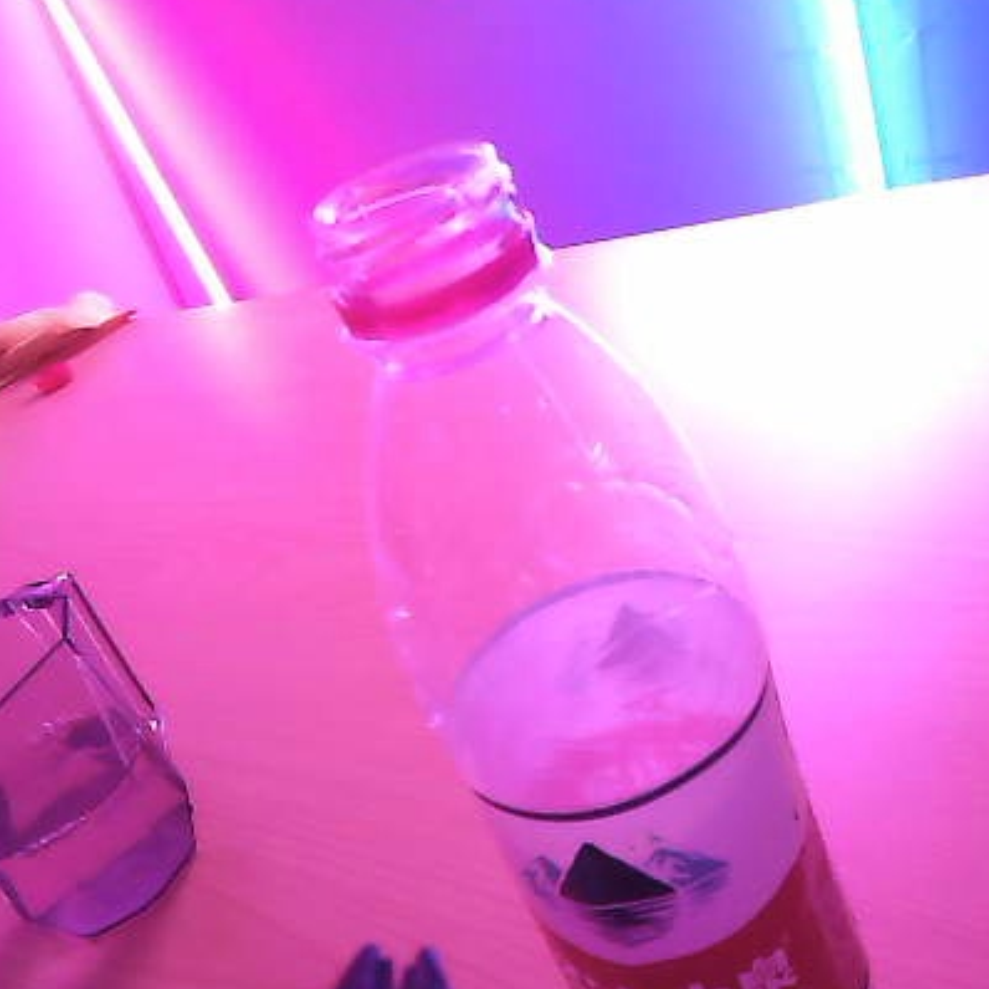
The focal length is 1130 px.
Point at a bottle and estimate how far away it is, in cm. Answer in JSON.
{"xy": [570, 610], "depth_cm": 17.8}
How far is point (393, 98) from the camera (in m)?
2.201
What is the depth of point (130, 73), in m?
2.466
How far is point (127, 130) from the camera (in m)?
2.513
